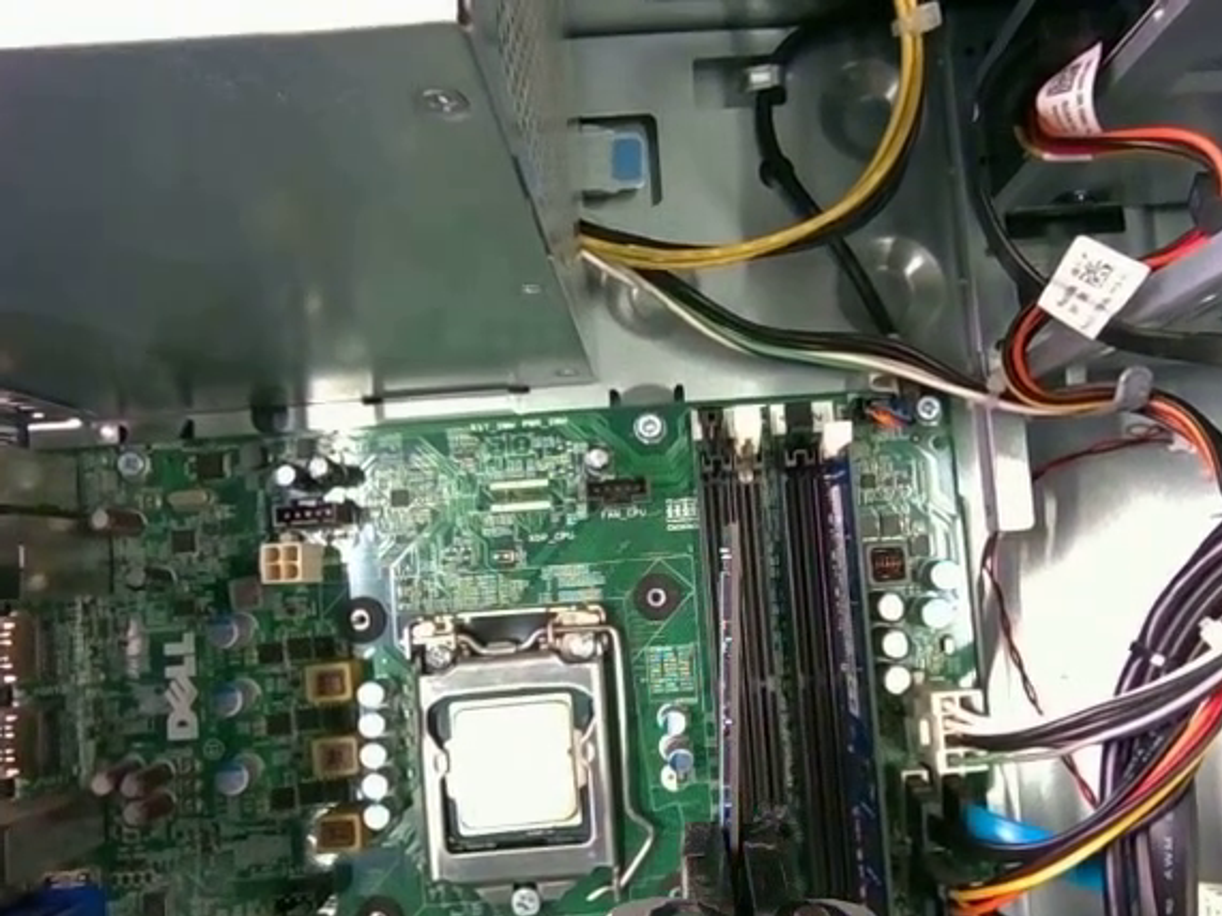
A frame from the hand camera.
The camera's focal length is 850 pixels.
Does the CPU socket measure less than 5.8 centimeters in width?
[a] No
[b] Yes
=> b
Going from the motherboard located at (369, 696) to the CPU socket located at (516, 711), what are the camera-frame left/right, up/down and forward/back distances?
[a] right by 3.6 centimeters, then down by 0.4 centimeters, then forward by 0.2 centimeters
[b] left by 3.6 centimeters, then down by 0.4 centimeters, then forward by 0.2 centimeters
=> a
